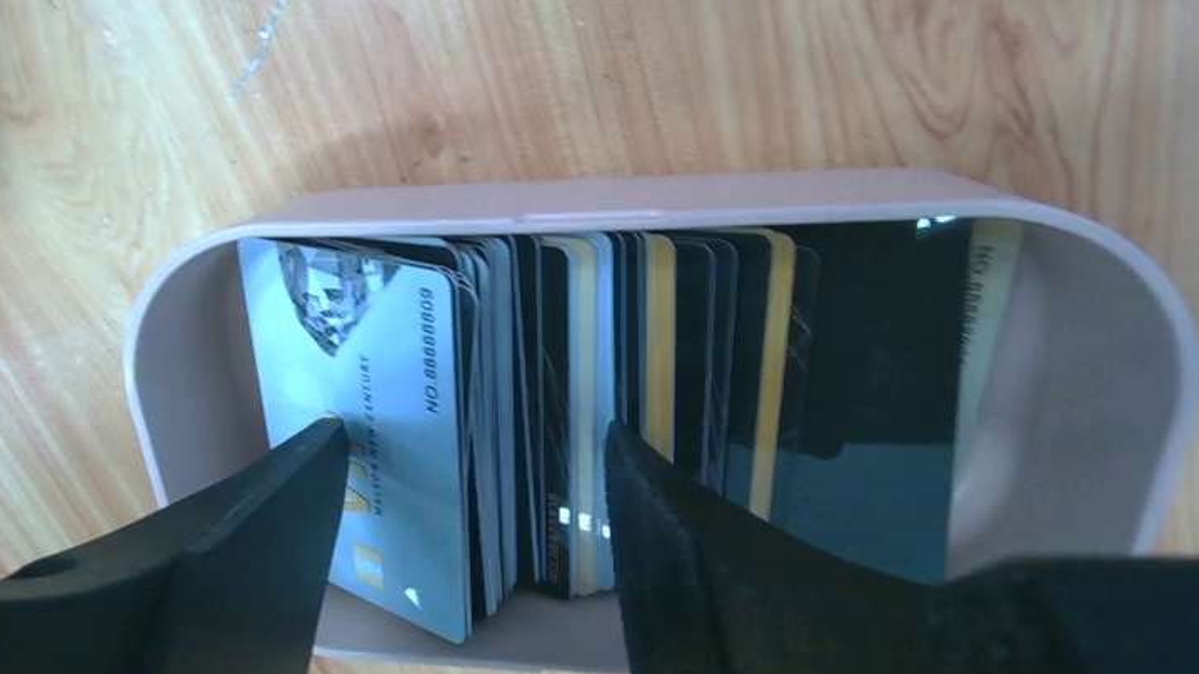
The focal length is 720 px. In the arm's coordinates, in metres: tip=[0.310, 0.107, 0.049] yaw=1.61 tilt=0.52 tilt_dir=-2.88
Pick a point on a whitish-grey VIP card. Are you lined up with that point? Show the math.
Whitish-grey VIP card: at (349, 312)
Where the gripper would land: (468, 435)
Error right in the picture: about -0.023 m
Error up in the picture: about 0.027 m
Picture right, in the arm's axes = (cos(yaw), sin(yaw)) = (cos(1.61), sin(1.61)) = (-0.039, 0.999)
Picture up, in the arm's axes = (-sin(yaw), cos(yaw)) = (-0.999, -0.039)
Move = error right * picture right + error up * picture up = -0.023 * (-0.039, 0.999) + 0.027 * (-0.999, -0.039) = (-0.026, -0.024) m
New position = tip + move = (0.310, 0.107) + (-0.026, -0.024) = (0.284, 0.083) m
Distance to move = sqrt((-0.026)^2 + (-0.024)^2) = 0.035 m
Lined up (within 0.02 m)? 0.035 >= 0.02, so no
